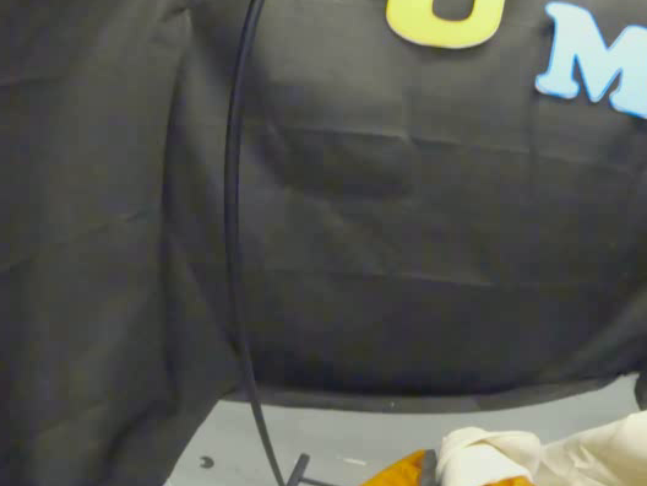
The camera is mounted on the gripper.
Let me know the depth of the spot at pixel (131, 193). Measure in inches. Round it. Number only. 33
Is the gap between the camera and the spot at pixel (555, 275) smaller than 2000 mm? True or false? True
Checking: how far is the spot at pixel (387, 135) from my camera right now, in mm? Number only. 833
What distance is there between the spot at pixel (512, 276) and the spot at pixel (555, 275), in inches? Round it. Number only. 5
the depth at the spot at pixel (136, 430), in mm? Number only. 912
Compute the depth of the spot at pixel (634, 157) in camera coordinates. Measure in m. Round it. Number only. 0.67
